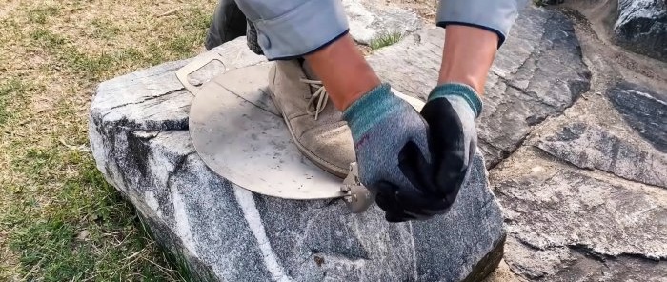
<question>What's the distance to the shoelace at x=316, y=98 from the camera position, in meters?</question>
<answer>2.047 m</answer>
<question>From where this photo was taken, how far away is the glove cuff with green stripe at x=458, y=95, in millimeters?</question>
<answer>1743 mm</answer>
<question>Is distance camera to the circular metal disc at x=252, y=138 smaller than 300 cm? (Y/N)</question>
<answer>Y</answer>
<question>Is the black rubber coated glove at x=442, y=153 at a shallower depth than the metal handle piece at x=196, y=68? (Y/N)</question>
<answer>Y</answer>
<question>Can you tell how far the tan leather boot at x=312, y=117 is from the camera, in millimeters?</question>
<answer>2037 mm</answer>
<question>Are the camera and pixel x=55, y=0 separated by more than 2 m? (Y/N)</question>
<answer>Y</answer>
